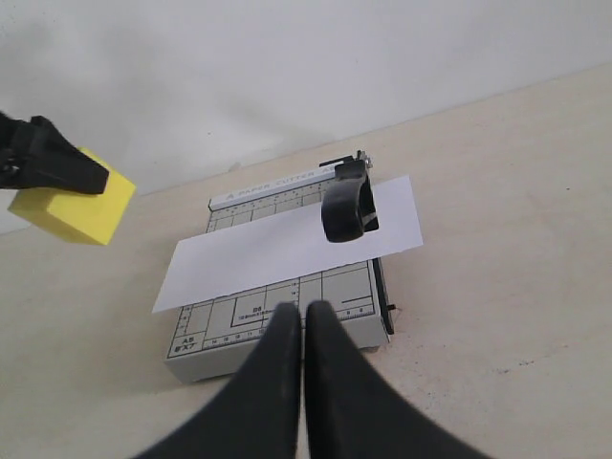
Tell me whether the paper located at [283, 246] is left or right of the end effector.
left
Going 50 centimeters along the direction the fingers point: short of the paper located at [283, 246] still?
no
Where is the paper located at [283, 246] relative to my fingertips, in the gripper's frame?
left: 1.6 centimeters, down: 11.6 centimeters, forward: 30.4 centimeters
